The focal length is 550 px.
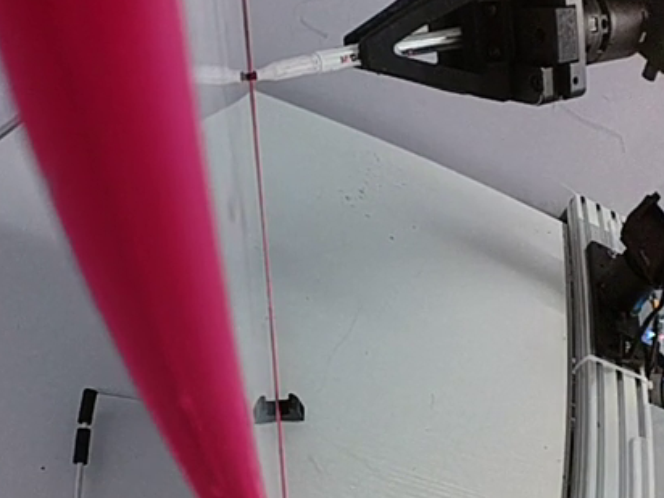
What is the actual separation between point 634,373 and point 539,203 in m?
0.28

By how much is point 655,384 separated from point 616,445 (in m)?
0.11

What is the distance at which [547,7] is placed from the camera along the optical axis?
22.8cm

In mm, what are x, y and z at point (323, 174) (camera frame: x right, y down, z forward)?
(-10, -86, 634)

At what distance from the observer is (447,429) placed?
0.45 m

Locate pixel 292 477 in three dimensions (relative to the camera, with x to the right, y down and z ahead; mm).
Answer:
(-27, 172, 389)

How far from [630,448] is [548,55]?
16.91 inches

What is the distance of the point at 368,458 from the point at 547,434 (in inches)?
7.40

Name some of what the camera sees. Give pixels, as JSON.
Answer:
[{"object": "wire stand", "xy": [79, 434]}]

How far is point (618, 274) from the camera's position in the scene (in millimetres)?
570

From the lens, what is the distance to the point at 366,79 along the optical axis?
0.69 metres

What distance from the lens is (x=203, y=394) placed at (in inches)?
2.16

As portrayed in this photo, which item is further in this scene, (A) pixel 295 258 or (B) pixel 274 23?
(B) pixel 274 23

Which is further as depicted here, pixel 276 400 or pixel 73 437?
pixel 276 400

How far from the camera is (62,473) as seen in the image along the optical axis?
333mm

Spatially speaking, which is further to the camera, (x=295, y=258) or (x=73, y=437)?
(x=295, y=258)

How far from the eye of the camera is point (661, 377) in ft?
1.79

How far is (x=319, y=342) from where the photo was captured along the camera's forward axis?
1.571 ft
